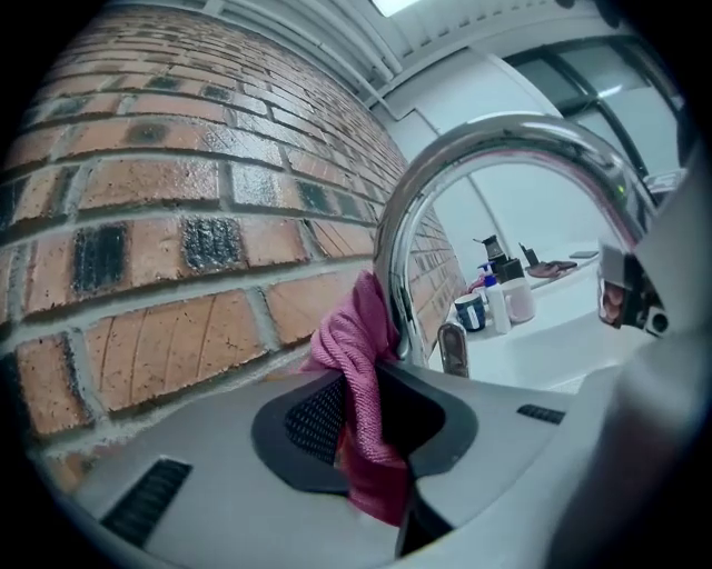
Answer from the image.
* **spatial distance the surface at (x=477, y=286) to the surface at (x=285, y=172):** 1063 mm.
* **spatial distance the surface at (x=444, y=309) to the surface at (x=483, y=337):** 145 mm.
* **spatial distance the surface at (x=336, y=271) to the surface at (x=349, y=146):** 373 mm.
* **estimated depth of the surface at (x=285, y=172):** 167 mm.
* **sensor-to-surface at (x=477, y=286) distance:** 863 mm.
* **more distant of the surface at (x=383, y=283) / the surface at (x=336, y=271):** The surface at (x=336, y=271).
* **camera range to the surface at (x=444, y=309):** 474 mm.
